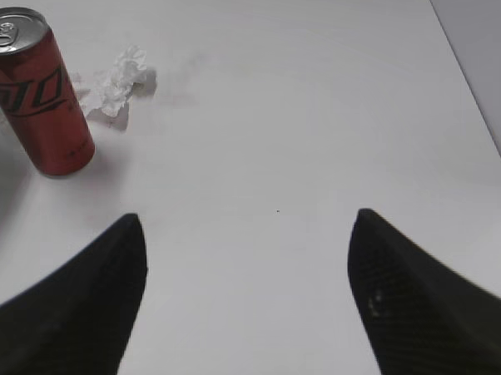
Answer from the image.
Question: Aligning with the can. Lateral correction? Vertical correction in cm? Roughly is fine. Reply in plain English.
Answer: Shift 15 centimetres left and 0 centimetres up.

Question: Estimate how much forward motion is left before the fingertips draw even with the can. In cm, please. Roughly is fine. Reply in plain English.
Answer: Still 19 centimetres.

